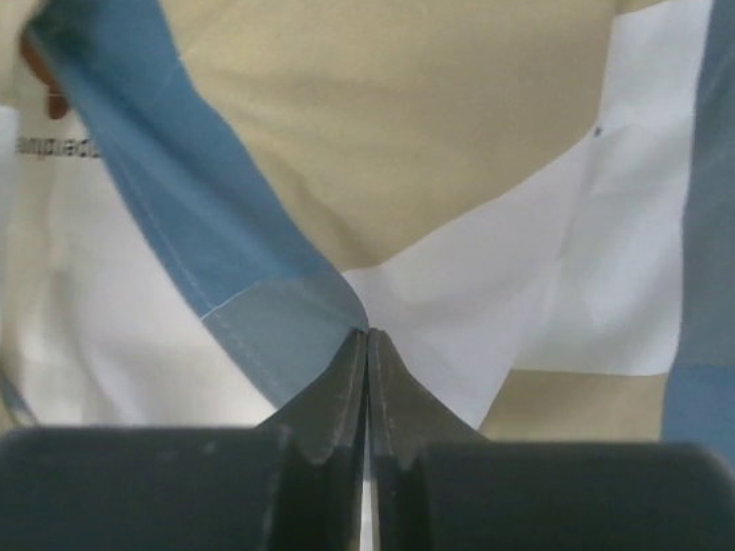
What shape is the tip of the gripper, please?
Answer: The gripper's two dark fingers taper together to a narrow point.
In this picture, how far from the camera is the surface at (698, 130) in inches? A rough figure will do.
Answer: 7
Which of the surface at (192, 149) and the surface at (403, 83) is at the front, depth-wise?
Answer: surface at (403, 83)
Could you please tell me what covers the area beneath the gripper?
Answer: The area is covered by fabric with blue, white and tan sections.
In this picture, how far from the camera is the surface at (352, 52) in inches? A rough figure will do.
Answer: 8
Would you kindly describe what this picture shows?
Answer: A dark gripper with its fingertips together is seen against loosely folded cloth in blue, white and tan, with a bit of dark lettering and a brown mark near the left edge.
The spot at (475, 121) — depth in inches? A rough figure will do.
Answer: 8
